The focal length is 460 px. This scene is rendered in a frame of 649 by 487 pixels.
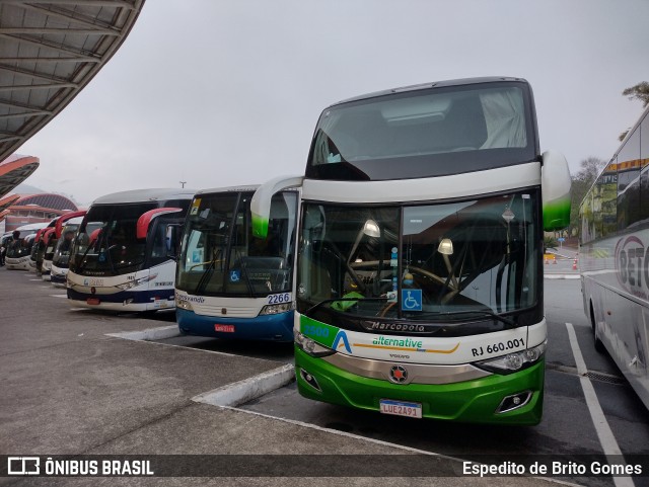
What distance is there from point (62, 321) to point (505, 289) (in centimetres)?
970

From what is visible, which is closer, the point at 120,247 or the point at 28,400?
the point at 28,400

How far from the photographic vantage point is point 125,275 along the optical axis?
420 inches

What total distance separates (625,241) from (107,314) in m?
11.1

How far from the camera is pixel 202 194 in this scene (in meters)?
8.64

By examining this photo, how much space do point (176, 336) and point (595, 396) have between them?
7381mm

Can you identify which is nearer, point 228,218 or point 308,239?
point 308,239

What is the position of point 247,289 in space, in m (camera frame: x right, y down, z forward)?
(-1.26, 0.75, 7.55)

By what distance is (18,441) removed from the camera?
3871mm

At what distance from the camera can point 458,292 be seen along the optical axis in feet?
13.5

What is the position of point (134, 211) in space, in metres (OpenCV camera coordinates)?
(-4.63, -0.79, 11.21)

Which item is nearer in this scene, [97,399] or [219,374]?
[97,399]

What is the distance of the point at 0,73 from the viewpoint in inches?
758

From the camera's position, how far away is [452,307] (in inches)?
160

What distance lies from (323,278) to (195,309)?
3.94 meters

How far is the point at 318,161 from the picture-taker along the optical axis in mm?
5074

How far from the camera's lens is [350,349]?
4254 millimetres

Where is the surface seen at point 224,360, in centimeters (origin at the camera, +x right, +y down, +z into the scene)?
(-141, 166, 648)

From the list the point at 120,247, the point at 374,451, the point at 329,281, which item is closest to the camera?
the point at 374,451

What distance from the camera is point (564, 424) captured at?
498 cm

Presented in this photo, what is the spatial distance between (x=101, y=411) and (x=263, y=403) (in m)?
1.73

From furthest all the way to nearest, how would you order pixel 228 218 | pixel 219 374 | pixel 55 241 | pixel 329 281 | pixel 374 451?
pixel 55 241 > pixel 228 218 > pixel 219 374 > pixel 329 281 > pixel 374 451

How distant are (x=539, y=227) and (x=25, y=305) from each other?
46.2 feet
